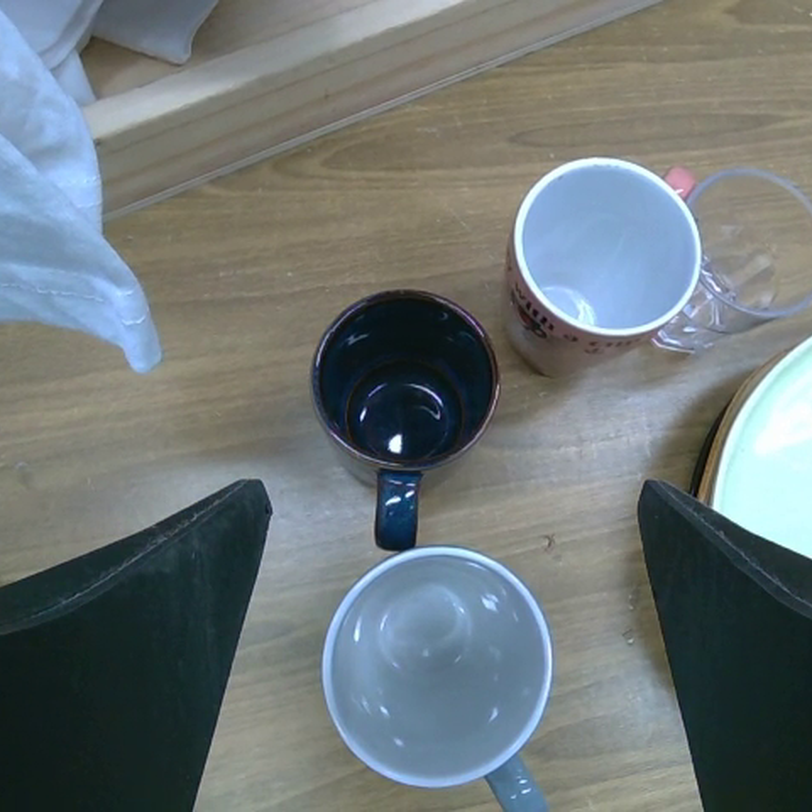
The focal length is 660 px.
Q: Hey, quick one: is the dark mug near (405,367) or the white garment near (22,252) farther from the gripper's fingertips?
A: The dark mug.
Q: With the white garment near (22,252) as reference, answer right or left: where is the pale mug near (435,663) in the image?
A: Right.
Q: The pale mug near (435,663) stays put; to reach it, must the white garment near (22,252) move farther from the camera or closer to it?
A: Farther.
